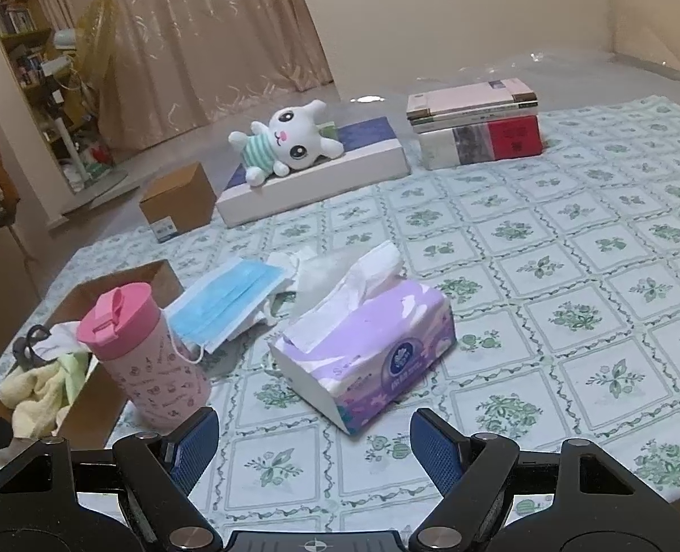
Looking at this photo, is the surface at (x=624, y=419) or the surface at (x=157, y=415) farther from where the picture was taken?

surface at (x=157, y=415)

Depth reading at the surface at (x=38, y=386) (millimetres)?

426

Now determine: the surface at (x=182, y=122) or the surface at (x=222, y=202), which is farther from the camera?

surface at (x=182, y=122)

Any idea how far the surface at (x=222, y=202) is from the surface at (x=111, y=363) (millimetres)?

460

